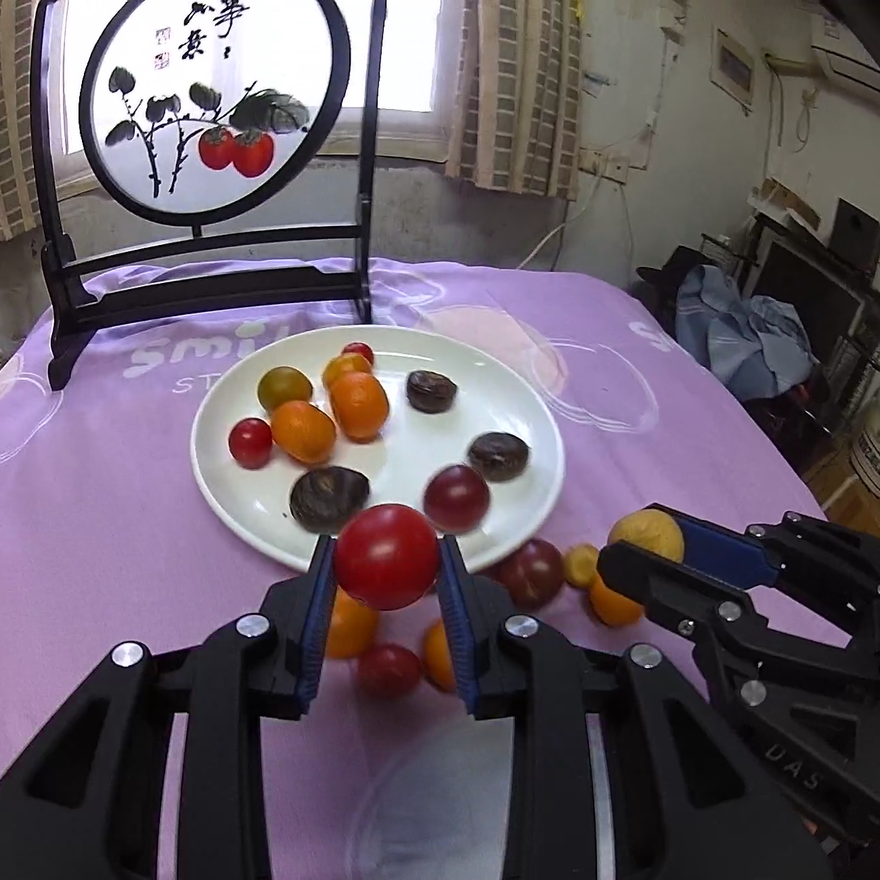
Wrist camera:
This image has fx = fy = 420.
When you look at this picture and think about how far things are from the camera, which would you say is nearer, the red tomato @ [386, 557] or the purple-clothed bench @ [53, 542]?
a: the purple-clothed bench
b: the red tomato
Answer: b
Give me the width of the red tomato @ [386, 557], please.
a: 0.05 meters
b: 0.18 meters
c: 0.03 meters
d: 0.10 meters
Answer: c
